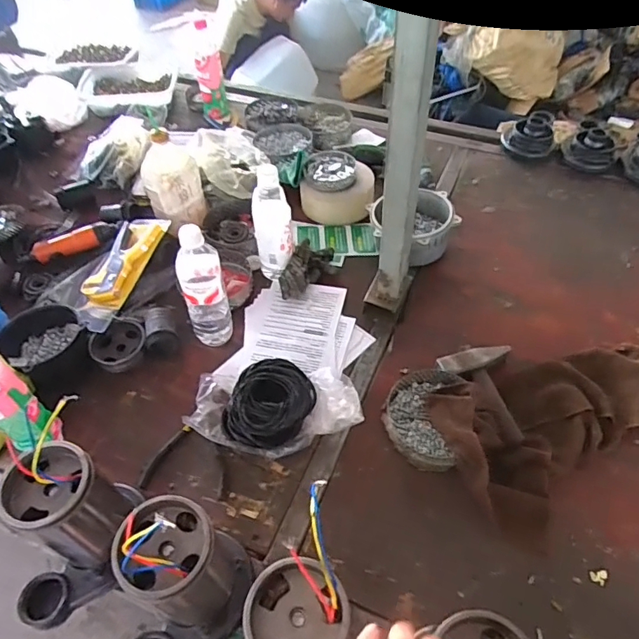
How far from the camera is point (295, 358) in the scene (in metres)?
0.81

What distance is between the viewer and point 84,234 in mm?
982

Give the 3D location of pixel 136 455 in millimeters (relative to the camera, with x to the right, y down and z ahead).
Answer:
(-267, 199, 734)

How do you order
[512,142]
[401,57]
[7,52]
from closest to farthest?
[401,57] < [512,142] < [7,52]

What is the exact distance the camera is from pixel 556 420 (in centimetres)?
73.9

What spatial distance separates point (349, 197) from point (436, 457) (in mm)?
551

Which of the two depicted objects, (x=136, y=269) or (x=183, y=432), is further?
(x=136, y=269)

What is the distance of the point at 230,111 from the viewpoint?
135.4cm

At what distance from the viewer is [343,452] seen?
716 millimetres

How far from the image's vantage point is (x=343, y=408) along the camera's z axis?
27.91 inches

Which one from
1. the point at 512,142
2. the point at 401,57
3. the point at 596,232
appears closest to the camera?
the point at 401,57

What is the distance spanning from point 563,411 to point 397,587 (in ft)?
1.16

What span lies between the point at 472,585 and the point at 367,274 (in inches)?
20.90

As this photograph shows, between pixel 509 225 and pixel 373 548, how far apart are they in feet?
2.27

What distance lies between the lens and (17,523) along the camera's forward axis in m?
0.48

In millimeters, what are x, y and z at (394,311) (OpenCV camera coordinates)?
(127, -13, 847)

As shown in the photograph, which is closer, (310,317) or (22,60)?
(310,317)

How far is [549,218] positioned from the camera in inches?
40.67

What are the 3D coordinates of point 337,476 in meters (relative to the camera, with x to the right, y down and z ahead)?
(0.025, 0.218, 0.697)

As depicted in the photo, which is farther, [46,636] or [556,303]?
[46,636]

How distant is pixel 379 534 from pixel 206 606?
9.03 inches

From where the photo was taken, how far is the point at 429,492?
68.1cm

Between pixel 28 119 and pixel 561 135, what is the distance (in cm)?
129.2
